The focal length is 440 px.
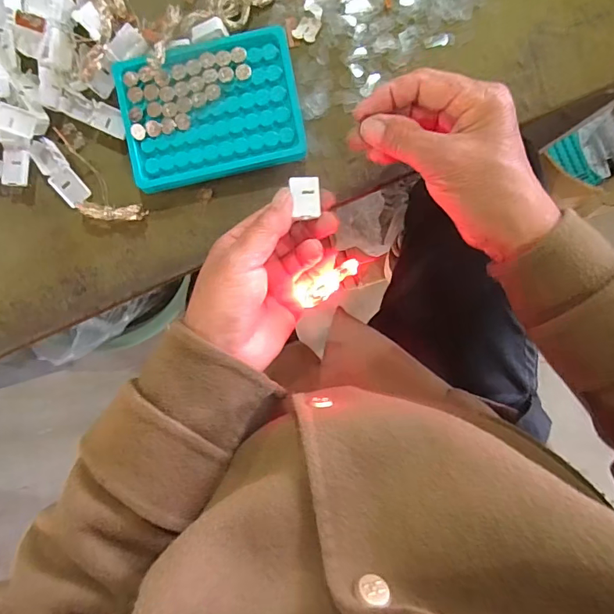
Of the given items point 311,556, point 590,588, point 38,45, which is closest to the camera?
point 590,588

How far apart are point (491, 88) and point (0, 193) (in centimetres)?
35.8

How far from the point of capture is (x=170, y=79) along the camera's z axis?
1.036ft

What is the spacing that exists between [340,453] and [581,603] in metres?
0.11

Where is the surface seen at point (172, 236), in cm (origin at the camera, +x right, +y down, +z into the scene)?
(-10.5, -5.5, 34.0)

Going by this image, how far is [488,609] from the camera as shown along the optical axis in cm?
17.3

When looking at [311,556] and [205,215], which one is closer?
[311,556]

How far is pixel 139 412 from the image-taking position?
24.8 cm

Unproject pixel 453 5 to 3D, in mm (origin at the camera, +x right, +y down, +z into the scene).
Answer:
(109, -225, 324)

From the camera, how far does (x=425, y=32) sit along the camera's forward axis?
1.070 feet

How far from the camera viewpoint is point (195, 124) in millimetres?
323

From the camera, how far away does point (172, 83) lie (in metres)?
0.32

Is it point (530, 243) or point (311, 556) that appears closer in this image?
point (311, 556)

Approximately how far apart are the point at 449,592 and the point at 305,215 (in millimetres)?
212

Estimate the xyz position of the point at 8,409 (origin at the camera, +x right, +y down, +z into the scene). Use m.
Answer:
(-0.744, 0.254, 1.085)

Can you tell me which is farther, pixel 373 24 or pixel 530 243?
pixel 373 24

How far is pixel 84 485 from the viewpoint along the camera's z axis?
0.25 metres

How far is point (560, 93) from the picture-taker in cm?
32.4

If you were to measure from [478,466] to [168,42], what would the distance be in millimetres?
338

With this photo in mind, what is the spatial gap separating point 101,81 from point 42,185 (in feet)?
0.30

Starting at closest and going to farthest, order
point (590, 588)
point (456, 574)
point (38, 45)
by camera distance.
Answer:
point (590, 588)
point (456, 574)
point (38, 45)

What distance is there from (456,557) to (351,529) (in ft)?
0.16

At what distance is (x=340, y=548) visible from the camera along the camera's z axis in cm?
20.5
